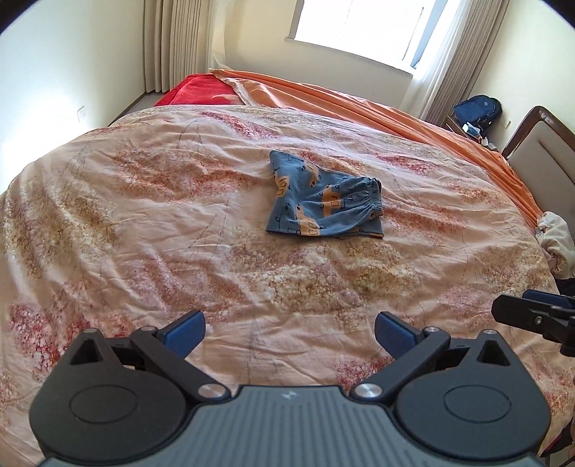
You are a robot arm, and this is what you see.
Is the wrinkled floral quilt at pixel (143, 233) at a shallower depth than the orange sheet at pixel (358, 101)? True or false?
true
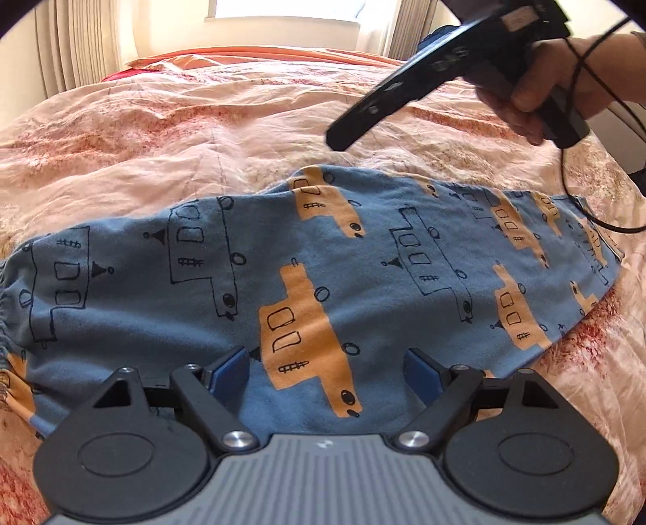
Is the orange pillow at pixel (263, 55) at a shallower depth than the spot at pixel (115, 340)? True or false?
false
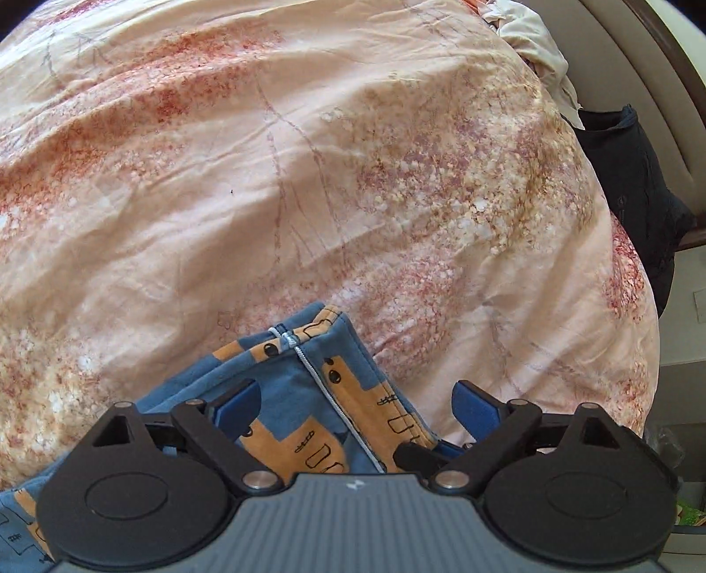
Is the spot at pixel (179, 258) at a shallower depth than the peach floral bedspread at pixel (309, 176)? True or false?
true
